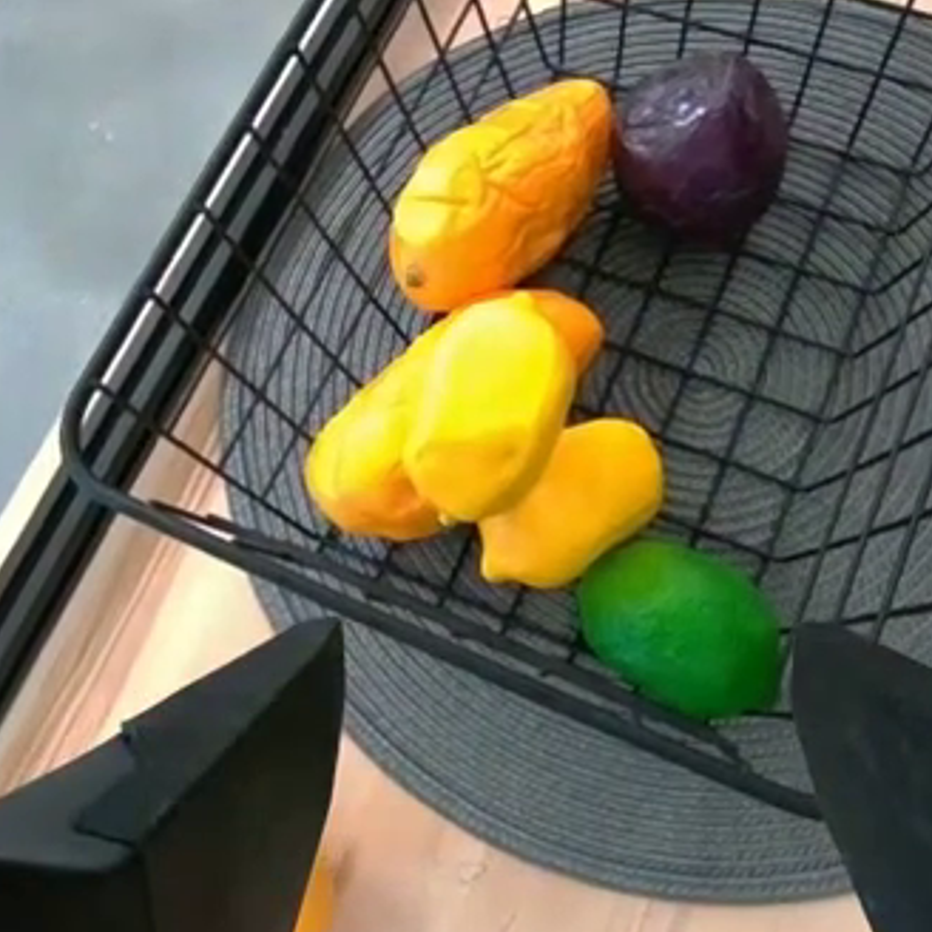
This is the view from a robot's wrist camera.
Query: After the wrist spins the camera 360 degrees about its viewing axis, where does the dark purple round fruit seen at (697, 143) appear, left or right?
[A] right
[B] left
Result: [A]
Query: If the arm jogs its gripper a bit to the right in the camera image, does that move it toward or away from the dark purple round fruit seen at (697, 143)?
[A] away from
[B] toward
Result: [B]
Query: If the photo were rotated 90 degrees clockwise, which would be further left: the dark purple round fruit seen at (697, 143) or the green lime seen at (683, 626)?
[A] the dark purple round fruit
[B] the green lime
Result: [B]
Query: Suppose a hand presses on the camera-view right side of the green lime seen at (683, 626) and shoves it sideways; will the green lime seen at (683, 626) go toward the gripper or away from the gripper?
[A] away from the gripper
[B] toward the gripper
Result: [B]
